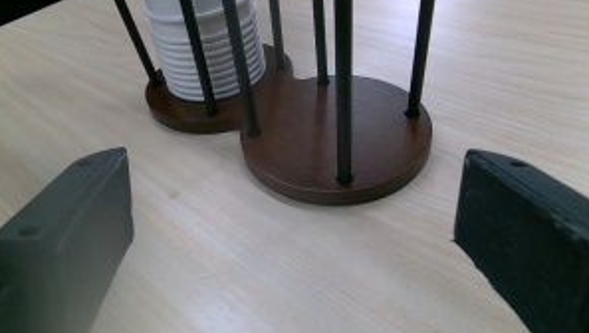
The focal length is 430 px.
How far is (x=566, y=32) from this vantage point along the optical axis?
322 millimetres

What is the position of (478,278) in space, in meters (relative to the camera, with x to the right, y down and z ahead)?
(0.074, 0.045, 0.183)

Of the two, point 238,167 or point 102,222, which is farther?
point 238,167

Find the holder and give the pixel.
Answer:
(332, 133)

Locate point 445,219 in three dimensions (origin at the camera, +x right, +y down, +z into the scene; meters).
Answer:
(0.069, 0.024, 0.208)

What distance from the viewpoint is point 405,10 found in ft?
1.24

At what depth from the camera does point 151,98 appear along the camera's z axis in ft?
0.96

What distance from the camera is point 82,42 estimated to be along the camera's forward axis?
0.41m

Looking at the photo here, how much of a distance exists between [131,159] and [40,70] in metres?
0.19

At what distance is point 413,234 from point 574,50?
20.1 cm

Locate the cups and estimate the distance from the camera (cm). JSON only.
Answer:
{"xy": [197, 8], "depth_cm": 23.9}

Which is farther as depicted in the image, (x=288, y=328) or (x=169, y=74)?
(x=169, y=74)

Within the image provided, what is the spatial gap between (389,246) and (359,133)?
0.07 m

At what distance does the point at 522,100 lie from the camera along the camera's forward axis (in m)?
0.27

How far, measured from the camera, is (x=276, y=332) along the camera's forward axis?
0.566ft

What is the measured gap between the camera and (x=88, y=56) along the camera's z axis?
0.38 m

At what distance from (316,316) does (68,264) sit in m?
0.13

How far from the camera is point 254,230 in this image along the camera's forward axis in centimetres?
21.2

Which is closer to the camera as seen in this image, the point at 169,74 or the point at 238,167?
the point at 238,167
